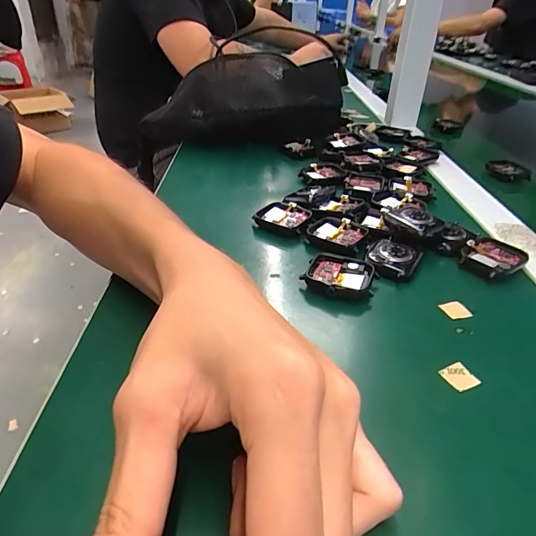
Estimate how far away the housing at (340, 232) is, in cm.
32.9
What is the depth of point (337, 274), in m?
0.278
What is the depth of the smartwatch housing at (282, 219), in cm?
35.4
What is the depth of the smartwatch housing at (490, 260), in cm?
30.5
